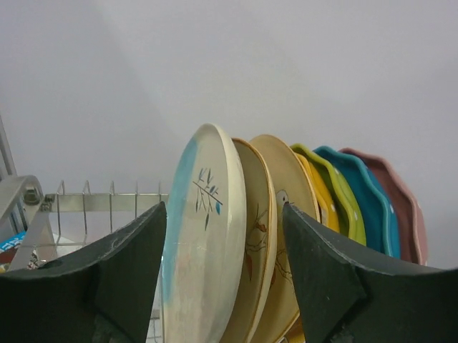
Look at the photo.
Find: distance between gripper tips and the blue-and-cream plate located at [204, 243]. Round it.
Roughly 8 cm.
